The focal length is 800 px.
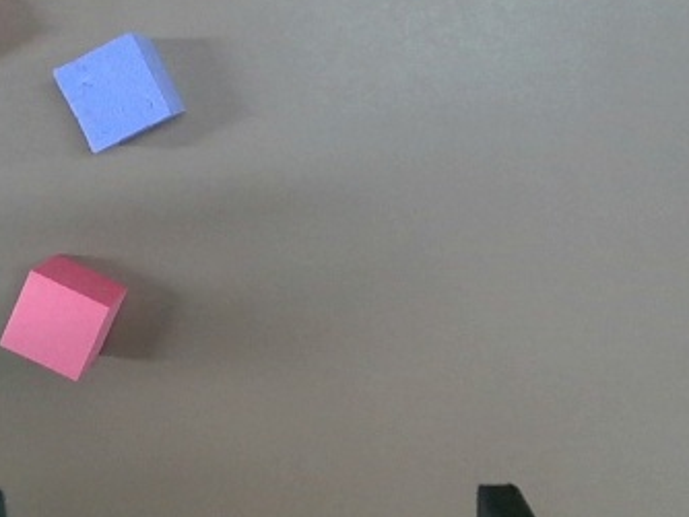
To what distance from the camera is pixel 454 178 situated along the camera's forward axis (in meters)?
0.588

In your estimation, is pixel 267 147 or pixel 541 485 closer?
pixel 267 147

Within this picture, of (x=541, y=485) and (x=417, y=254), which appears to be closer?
(x=417, y=254)

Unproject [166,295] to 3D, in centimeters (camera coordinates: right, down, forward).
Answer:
(-13.5, 2.8, 59.9)

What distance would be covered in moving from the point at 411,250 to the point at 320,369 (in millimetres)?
114

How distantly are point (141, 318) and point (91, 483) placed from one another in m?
0.141

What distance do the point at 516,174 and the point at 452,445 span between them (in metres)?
0.214

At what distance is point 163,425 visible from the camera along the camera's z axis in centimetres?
61.9

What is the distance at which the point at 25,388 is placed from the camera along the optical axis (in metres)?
0.611

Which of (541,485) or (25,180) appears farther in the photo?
(541,485)

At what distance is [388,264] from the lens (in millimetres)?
599

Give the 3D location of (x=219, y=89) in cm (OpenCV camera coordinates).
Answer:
(-9.1, -12.3, 57.1)

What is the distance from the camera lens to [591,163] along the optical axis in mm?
588

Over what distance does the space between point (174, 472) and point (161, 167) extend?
239 mm

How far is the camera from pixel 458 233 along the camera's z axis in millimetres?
596

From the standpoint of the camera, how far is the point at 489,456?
24.84 inches

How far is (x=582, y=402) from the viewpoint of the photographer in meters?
0.624

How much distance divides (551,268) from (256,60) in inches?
10.47

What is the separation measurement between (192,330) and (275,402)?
84mm

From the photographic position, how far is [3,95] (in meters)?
0.568

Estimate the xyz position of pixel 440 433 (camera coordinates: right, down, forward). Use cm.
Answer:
(7.2, 13.3, 62.6)
